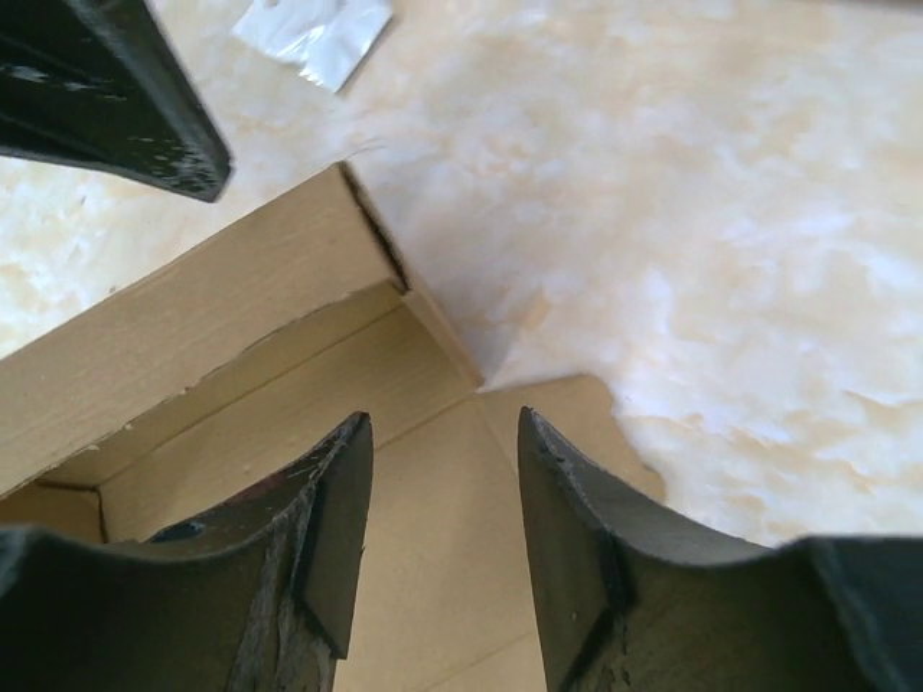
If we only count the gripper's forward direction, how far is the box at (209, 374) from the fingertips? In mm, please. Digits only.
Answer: 11
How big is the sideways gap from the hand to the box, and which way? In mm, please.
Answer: left 63
